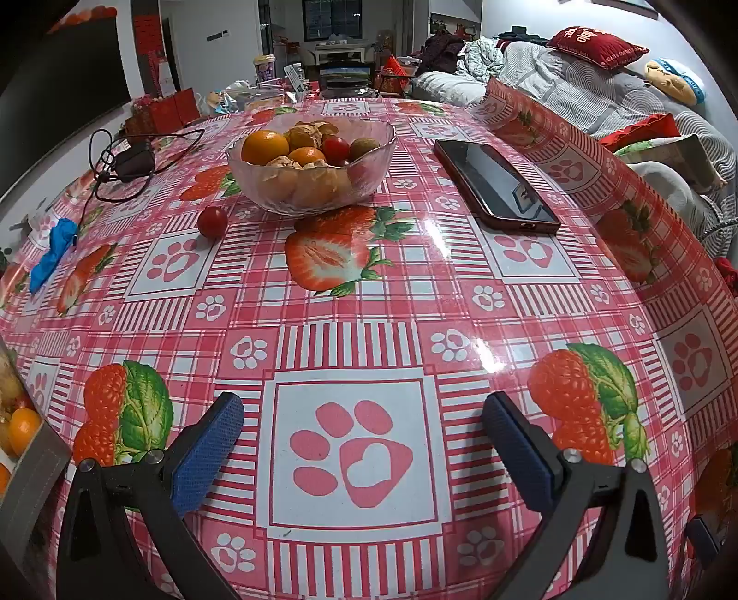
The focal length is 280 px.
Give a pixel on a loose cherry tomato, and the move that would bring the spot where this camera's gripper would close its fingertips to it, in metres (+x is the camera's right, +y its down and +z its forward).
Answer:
(213, 222), offset (-0.102, -0.099, 0.038)

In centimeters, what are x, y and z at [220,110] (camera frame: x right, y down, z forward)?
(-46.3, -66.7, 65.8)

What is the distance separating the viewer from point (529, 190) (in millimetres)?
206

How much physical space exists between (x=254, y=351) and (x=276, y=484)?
63 millimetres

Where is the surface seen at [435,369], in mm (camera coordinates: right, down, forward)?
(33, 24, 122)

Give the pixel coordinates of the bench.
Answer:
[553, 85]

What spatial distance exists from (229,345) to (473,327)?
4.80 inches

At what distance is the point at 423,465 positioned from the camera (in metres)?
0.098

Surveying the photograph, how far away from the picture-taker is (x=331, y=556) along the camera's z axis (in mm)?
76

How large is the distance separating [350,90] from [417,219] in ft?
2.176

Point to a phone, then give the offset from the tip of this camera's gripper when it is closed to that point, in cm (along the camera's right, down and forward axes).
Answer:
(495, 184), offset (11.6, -14.8, 7.7)

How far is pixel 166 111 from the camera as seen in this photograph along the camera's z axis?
4.714 feet

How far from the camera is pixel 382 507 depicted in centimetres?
8.8

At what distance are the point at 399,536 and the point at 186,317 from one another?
0.496 feet

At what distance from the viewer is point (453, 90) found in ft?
4.171

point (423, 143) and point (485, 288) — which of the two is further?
point (423, 143)

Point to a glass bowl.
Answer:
(310, 162)

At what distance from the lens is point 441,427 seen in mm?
107

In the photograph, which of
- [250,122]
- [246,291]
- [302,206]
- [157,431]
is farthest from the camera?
[250,122]

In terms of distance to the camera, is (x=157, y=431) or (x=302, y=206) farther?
(x=302, y=206)

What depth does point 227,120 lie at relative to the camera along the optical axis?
0.395 meters
